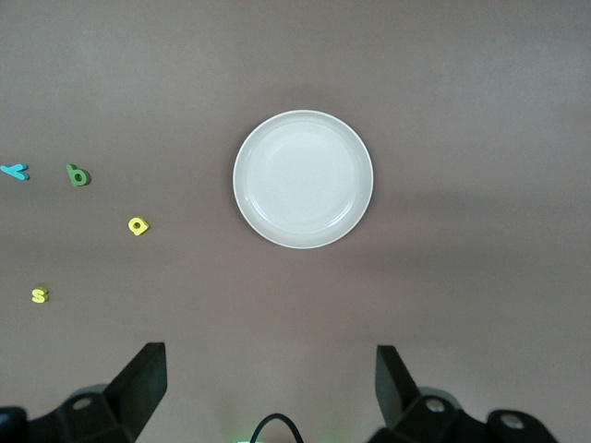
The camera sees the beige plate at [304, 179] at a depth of 52.4 cm.
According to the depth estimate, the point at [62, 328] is 60.0 cm from the camera.
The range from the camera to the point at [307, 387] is 63.2 cm.
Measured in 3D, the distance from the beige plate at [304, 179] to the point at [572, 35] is 40.8 cm.
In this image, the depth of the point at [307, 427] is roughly 65.8 cm.
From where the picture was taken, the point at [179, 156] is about 51.9 cm away.
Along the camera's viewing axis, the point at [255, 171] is 51.6 cm out.
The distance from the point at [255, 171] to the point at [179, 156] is 11.3 cm.
